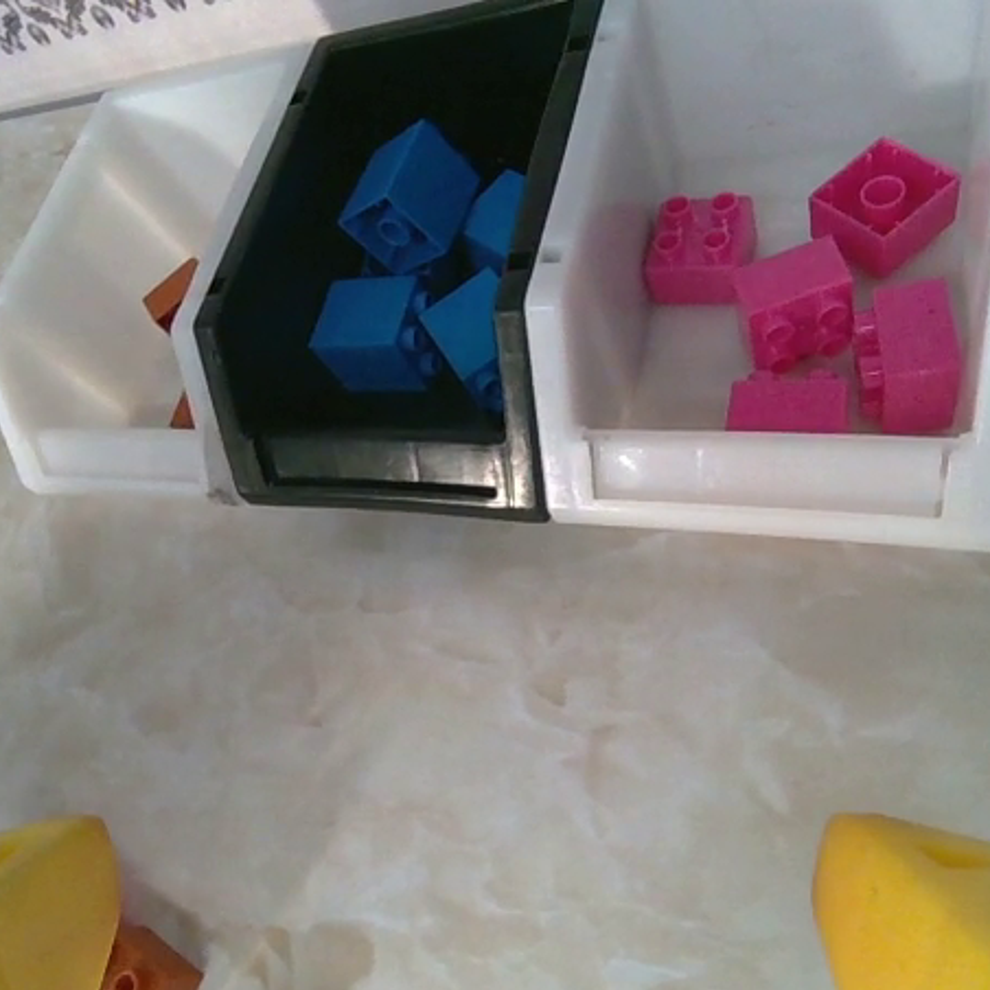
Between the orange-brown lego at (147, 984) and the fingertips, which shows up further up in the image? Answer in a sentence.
The fingertips are further up in the image.
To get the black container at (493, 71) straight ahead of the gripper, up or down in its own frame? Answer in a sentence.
In the gripper's own frame, pointing straight at the black container at (493, 71) requires the gripper to move up.
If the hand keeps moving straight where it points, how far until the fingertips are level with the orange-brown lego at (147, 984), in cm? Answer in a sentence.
Along where the gripper points, the separation between its tips and the orange-brown lego at (147, 984) is 10.8 cm.
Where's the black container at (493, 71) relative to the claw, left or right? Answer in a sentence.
In this image, the black container at (493, 71) sits on the gripper's right.
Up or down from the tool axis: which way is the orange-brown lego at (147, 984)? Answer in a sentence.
To aim directly at the orange-brown lego at (147, 984), the end effector must shift, in its own frame, down.
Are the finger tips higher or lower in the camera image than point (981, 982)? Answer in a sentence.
In the camera image, the finger tips appear higher than point (981, 982).
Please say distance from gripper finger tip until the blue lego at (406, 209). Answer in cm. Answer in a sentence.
From the end effector fingertips to the blue lego at (406, 209) it is 26.1 cm.
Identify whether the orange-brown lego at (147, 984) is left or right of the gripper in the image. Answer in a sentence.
With the gripper as reference, the orange-brown lego at (147, 984) sits to the left.
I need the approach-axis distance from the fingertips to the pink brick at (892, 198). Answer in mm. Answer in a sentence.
The remaining forward travel before the fingers are even with the pink brick at (892, 198) is 225 mm.
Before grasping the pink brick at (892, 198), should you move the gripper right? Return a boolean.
true
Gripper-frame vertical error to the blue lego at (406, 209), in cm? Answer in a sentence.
For the arm to point straight at the blue lego at (406, 209), its up/down shift in the gripper's frame is 4.4 cm up.
